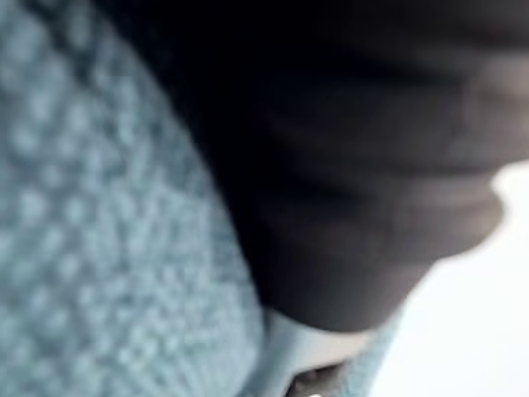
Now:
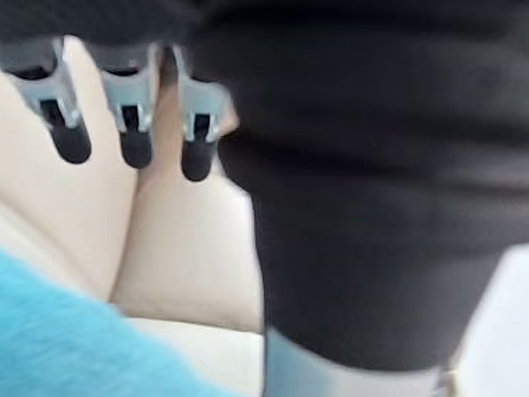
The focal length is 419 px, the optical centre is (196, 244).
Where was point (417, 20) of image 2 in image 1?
on the gripper
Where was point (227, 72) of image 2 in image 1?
on the gripper
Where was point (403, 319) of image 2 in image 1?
on the gripper
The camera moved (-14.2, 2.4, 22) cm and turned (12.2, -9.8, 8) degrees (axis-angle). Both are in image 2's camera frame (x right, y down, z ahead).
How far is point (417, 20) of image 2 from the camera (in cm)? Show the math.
Same point in image 1: it moves with the camera, so can't triangulate
Estimated depth: about 4.2 cm
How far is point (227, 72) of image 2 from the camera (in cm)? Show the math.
Same point in image 1: it moves with the camera, so can't triangulate
Estimated depth: about 5.4 cm
